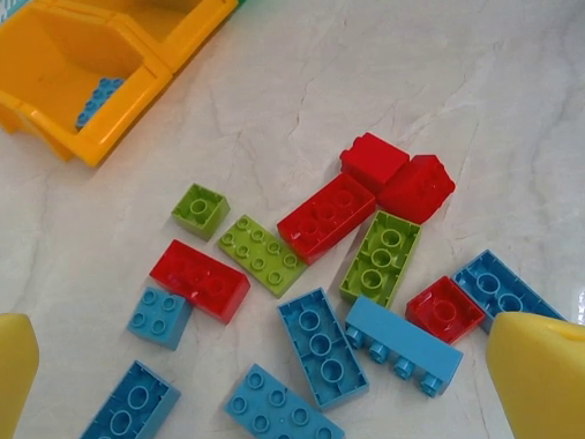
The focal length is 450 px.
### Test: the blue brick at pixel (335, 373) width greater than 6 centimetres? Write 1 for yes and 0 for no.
0

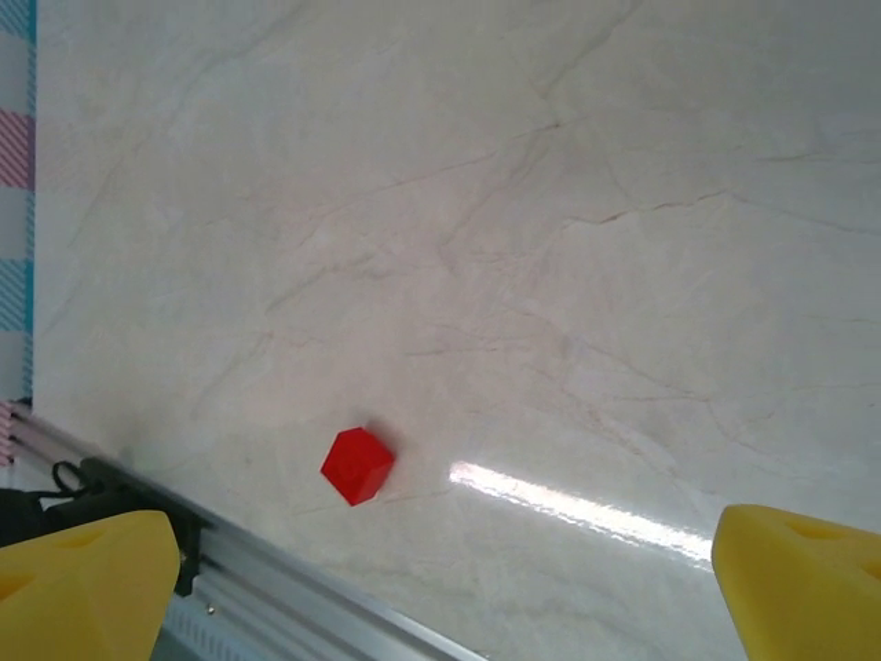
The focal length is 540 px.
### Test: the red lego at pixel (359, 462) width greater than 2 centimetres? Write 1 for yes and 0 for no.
1

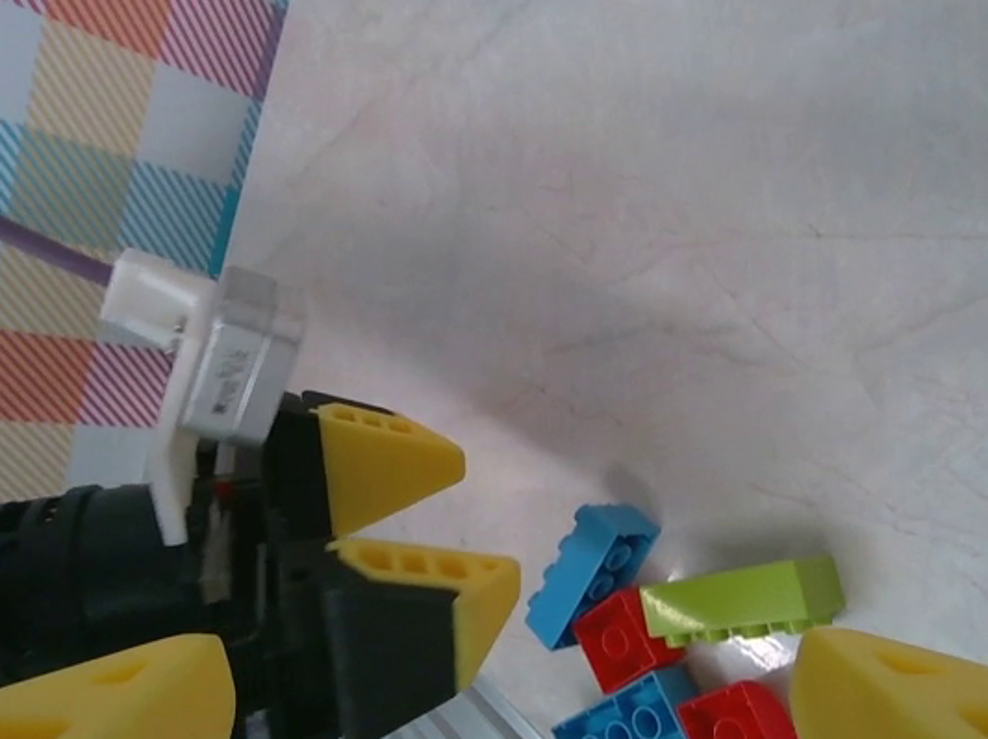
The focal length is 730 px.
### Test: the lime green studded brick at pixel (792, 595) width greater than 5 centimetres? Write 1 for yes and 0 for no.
0

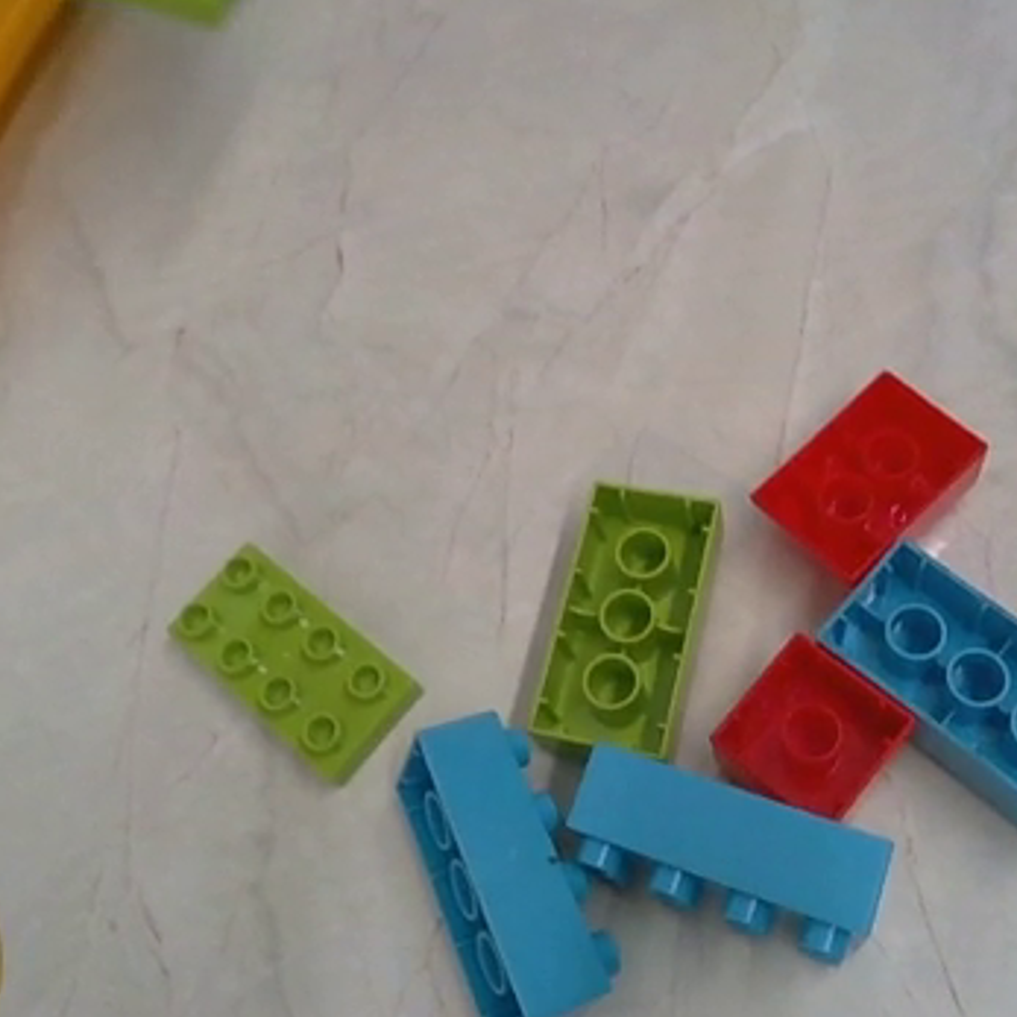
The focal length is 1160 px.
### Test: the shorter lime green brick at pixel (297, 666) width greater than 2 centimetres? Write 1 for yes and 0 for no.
1

